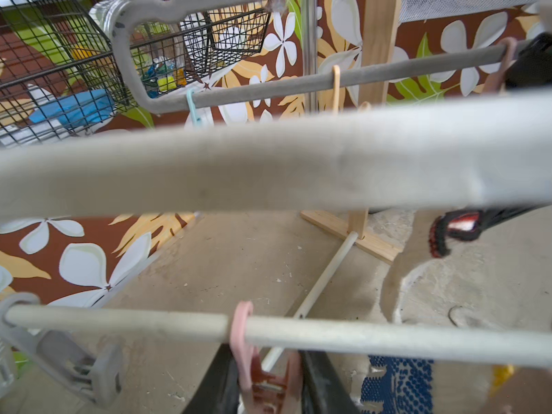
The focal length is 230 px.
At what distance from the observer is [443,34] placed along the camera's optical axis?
502mm

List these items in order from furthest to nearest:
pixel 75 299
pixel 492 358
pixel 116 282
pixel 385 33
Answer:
1. pixel 116 282
2. pixel 75 299
3. pixel 385 33
4. pixel 492 358

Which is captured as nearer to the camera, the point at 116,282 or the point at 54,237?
the point at 54,237

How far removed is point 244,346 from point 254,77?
23.57 inches

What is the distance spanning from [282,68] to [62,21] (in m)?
0.478

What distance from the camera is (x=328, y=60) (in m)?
0.682

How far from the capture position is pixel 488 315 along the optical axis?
1.041 feet

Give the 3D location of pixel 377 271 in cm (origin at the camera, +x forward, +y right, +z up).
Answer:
(37.9, 16.3, -9.8)

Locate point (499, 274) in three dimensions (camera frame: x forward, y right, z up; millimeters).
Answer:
(352, 333, -94)

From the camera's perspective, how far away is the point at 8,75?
261mm

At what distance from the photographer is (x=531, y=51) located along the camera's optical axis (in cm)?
14.1

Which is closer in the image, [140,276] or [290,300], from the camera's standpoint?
[290,300]

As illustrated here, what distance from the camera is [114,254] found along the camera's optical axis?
42.8 cm

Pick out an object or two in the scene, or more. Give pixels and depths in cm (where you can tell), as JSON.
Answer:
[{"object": "pink clip", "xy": [255, 380], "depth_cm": 7.8}, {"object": "wire basket", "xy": [16, 71]}, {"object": "blurred hanger", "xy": [242, 342]}, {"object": "white rod", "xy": [316, 286], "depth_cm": 36.6}]

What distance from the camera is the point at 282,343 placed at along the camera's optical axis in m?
0.067

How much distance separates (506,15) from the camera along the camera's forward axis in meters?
0.434

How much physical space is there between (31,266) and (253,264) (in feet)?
1.085

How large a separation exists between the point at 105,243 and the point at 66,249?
2.15 inches
